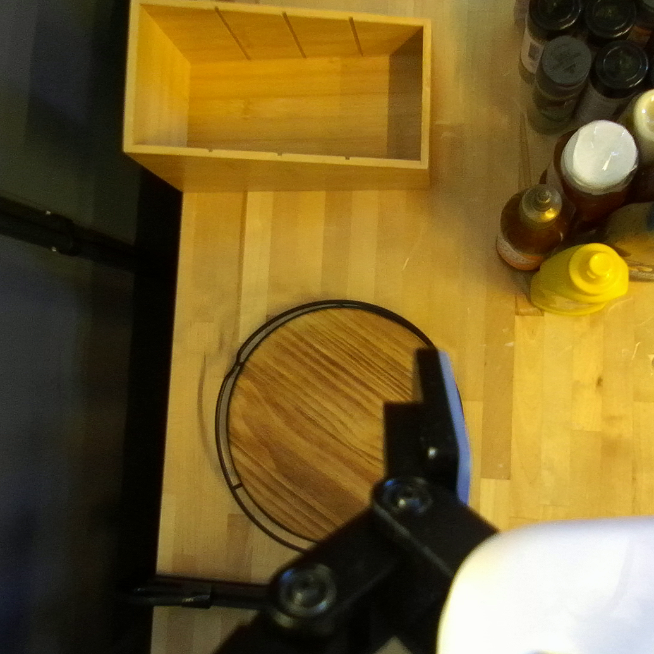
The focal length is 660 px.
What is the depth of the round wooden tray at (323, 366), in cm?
64.7
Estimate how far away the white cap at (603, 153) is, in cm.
50.4
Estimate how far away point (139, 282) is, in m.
0.928
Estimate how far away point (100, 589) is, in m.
0.841
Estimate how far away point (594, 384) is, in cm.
64.0
